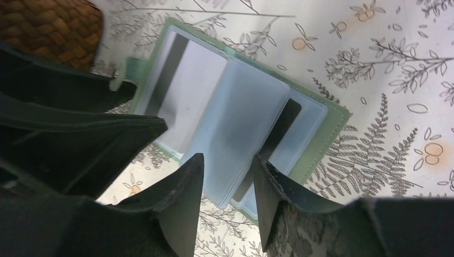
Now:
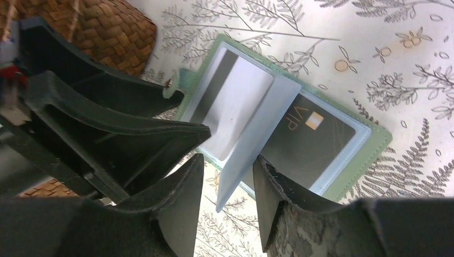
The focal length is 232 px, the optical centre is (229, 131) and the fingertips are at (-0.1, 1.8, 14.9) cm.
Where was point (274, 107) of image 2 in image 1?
[231, 93]
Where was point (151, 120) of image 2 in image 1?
[91, 114]
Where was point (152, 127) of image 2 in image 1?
[92, 122]
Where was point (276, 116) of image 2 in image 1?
[235, 102]
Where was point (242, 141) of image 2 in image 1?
[202, 131]
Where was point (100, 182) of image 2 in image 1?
[28, 190]
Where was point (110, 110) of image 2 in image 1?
[32, 105]
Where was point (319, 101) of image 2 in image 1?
[278, 84]
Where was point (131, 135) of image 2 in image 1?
[63, 132]
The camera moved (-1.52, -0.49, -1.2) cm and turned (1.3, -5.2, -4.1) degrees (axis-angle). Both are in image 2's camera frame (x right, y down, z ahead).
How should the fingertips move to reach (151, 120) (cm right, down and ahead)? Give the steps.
In image 1: (91, 114)
Lens distortion: small
Corrected for the turn = (91, 114) rotated by (-1.3, 5.2, 4.1) degrees = (120, 111)
Parallax in x = 120 - 151 = -31 px
Pixels from centre = 120 - 229 = -109 px
Depth = (focal length × move right - pixels from centre × move ahead) / parallax = (232 × (-1.52) - (-109) × (-1.2)) / (-31) = (-352.64 - 130.8) / (-31) = -483.44 / (-31) = 15.6 cm
Right of the camera = (x - centre x) × depth / focal length = (151 - 229) × 15.6 / 232 = -5.2 cm
Down from the camera = (y - centre y) × depth / focal length = (120 - 131) × 15.6 / 232 = -0.7 cm
Offset = (right, down, depth) - fingertips = (-5.2, -0.7, 15.6) - (-0.1, 1.8, 14.9) = (-5.1, -2.5, 0.7) cm
Between the fingers? no
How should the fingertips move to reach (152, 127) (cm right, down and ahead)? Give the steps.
In image 1: (92, 122)
Lens distortion: small
Corrected for the turn = (92, 122) rotated by (-1.3, 5.2, 4.1) degrees = (120, 119)
Parallax in x = 120 - 152 = -32 px
Pixels from centre = 120 - 229 = -109 px
Depth = (focal length × move right - pixels from centre × move ahead) / parallax = (232 × (-1.52) - (-109) × (-1.2)) / (-32) = (-352.64 - 130.8) / (-32) = -483.44 / (-32) = 15.1 cm
Right of the camera = (x - centre x) × depth / focal length = (152 - 229) × 15.1 / 232 = -5.0 cm
Down from the camera = (y - centre y) × depth / focal length = (127 - 131) × 15.1 / 232 = -0.3 cm
Offset = (right, down, depth) - fingertips = (-5.0, -0.3, 15.1) - (-0.1, 1.8, 14.9) = (-4.9, -2.1, 0.2) cm
Between the fingers? no
